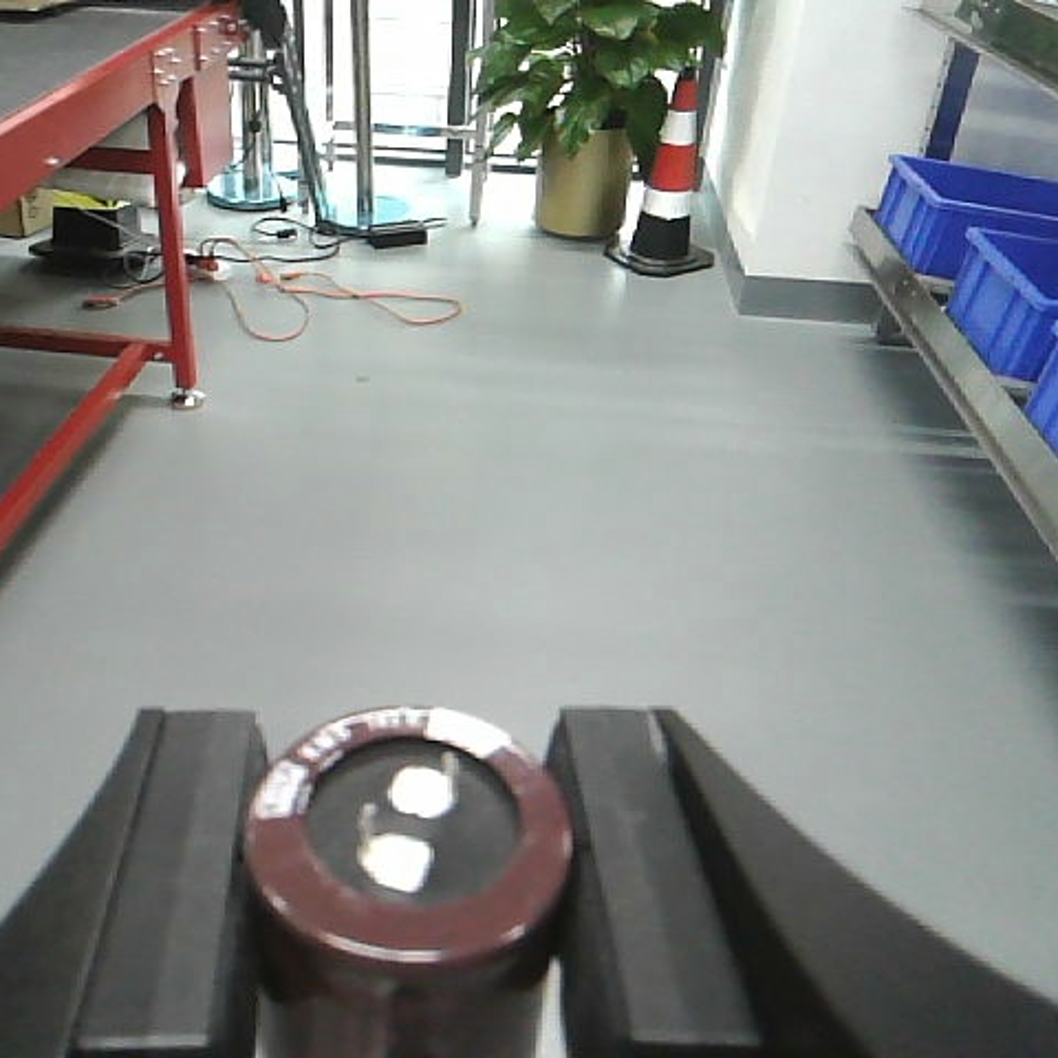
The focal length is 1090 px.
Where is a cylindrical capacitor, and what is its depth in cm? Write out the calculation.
Position in the image: (408, 838)
Opposite edges: (254, 882), (565, 882)
Apparent size = 565 − 254 = 311 px
Actual size ≈ 2.6 cm
Depth = focal length × actual size ÷ apparent size = 1090 × 2.6 ÷ 311 = 9.1 cm
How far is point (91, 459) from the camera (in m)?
2.188
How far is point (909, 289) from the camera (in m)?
2.153
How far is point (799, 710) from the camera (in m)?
1.635
